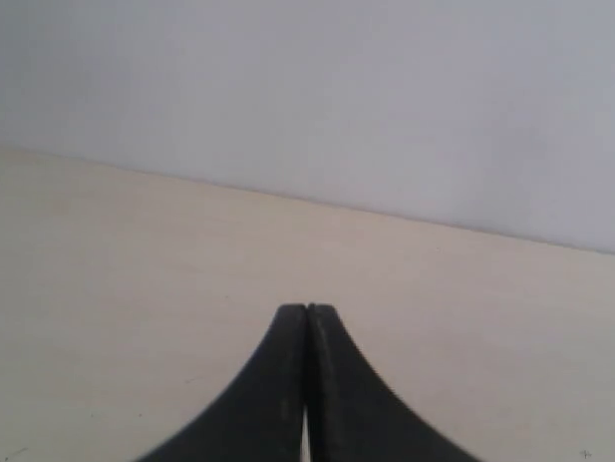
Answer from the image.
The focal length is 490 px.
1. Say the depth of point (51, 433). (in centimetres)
31.4 cm
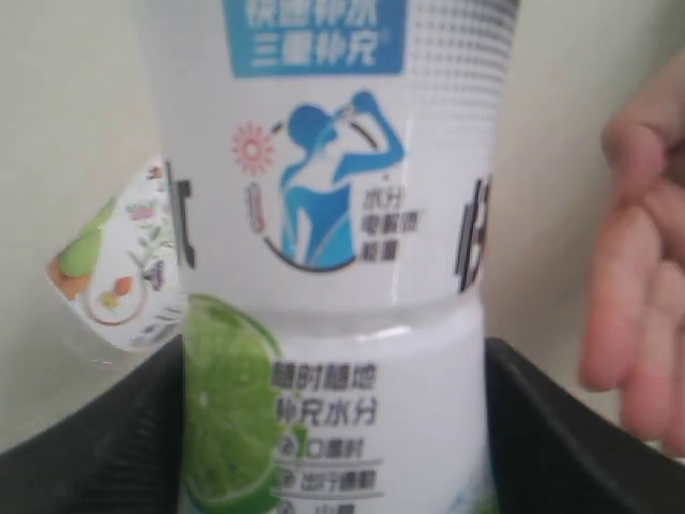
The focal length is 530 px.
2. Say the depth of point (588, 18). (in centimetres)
28.4 cm
